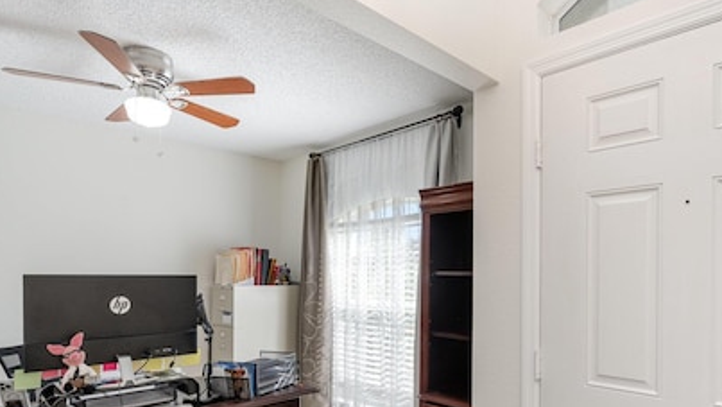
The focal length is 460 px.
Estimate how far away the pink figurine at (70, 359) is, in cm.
189.2
